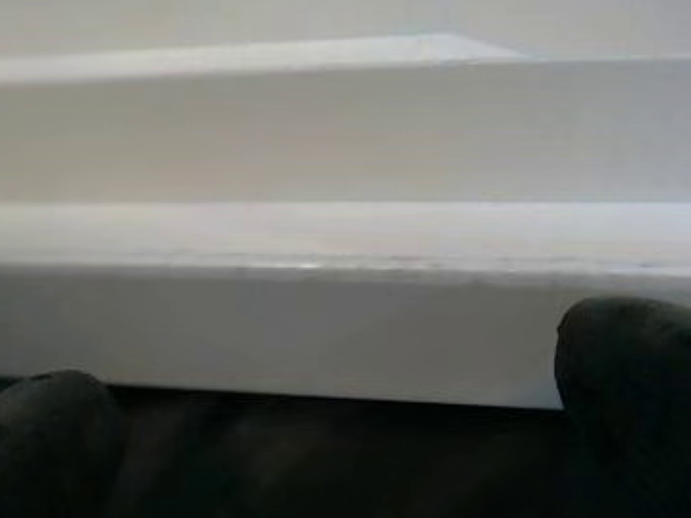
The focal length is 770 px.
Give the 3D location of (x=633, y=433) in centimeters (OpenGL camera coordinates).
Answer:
(3.1, -1.9, -8.6)

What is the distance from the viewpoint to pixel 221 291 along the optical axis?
0.118 meters

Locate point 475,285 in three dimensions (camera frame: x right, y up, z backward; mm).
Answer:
(18, -4, -109)

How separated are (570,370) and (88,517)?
61 millimetres

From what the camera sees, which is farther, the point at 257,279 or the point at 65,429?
the point at 257,279

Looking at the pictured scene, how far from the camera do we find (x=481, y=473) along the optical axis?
0.136 metres

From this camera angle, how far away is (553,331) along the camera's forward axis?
0.364ft

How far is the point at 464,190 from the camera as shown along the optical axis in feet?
0.400

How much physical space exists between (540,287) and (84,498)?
65 millimetres

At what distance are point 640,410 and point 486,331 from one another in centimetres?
3.1

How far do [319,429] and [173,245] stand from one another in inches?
1.78

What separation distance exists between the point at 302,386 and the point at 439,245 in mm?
34

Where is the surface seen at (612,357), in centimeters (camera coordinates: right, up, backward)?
(3.0, -1.1, -9.0)

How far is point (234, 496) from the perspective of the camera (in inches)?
5.32

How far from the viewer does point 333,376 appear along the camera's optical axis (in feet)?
0.413

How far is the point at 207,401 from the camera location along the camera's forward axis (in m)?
0.144

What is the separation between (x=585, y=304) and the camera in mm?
99

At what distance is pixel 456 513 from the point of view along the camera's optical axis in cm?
13.0

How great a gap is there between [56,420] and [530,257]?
0.067 metres

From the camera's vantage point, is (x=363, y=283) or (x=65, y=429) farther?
(x=363, y=283)
